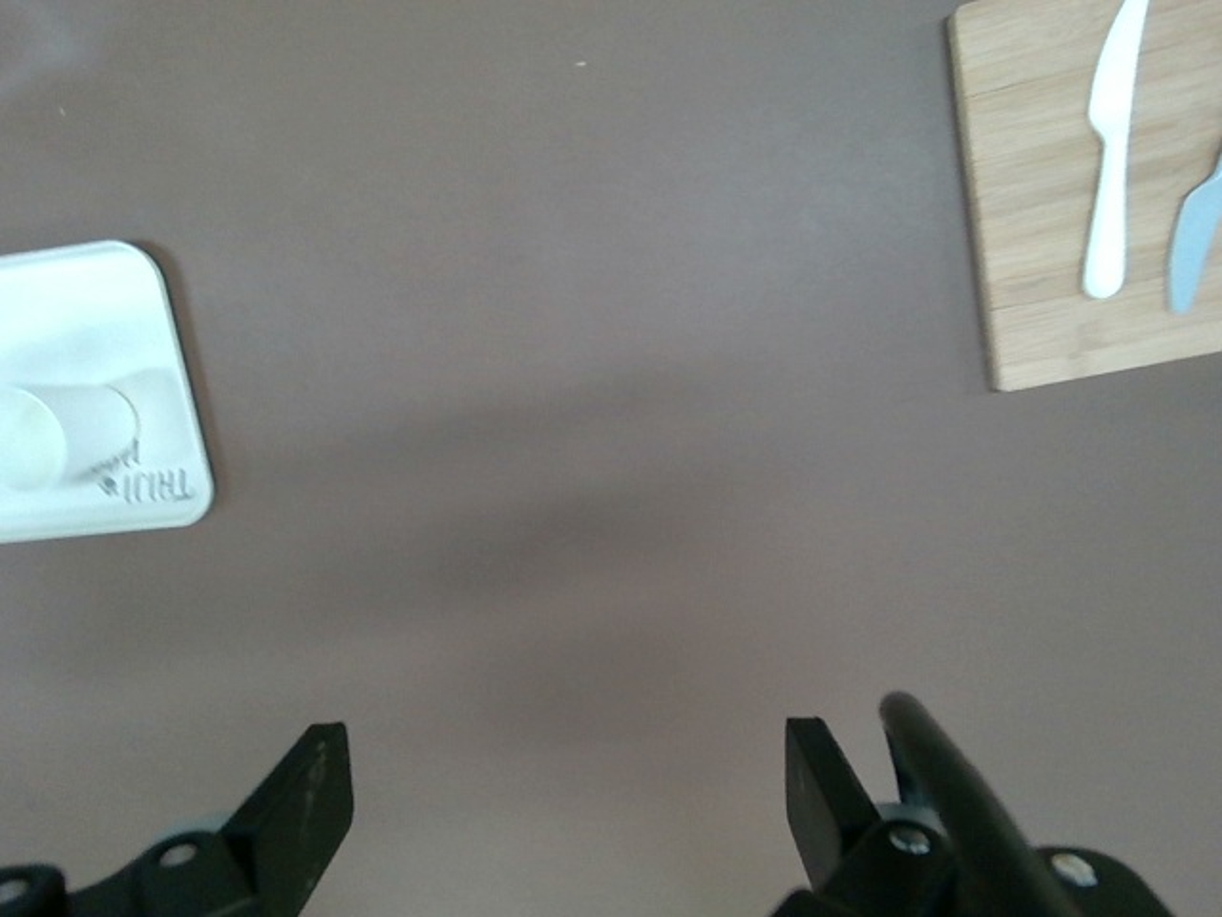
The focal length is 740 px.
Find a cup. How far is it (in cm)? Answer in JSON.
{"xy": [62, 430], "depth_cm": 49.9}
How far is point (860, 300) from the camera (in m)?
0.50
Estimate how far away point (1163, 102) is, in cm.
44.3
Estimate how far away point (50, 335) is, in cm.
57.0
